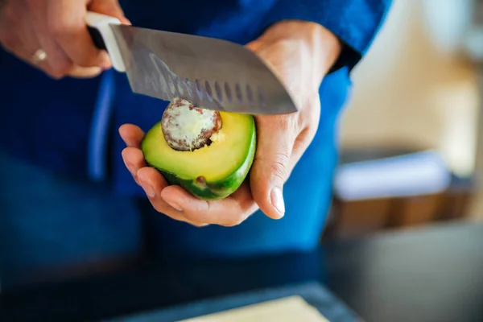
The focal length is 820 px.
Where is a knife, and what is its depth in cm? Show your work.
Position in the image: (190, 68)
Endpoints: (90, 33), (293, 102)
Apparent span = √((293 − 90)² + (102 − 33)²) = 214 px
True span ≈ 15.4 cm
Distance from the camera = focal length × true span / apparent span = 820 × 15.4 / 214 = 59.0 cm
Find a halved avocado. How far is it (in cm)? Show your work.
Position in the image: (208, 158)
Endpoints: (151, 166), (255, 150)
Apparent span = √((255 − 151)² + (166 − 150)²) = 105 px
True span ≈ 7.6 cm
Distance from the camera = focal length × true span / apparent span = 820 × 7.6 / 105 = 59.4 cm
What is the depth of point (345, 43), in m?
0.693
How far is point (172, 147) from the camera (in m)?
0.595
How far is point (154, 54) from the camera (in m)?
0.618
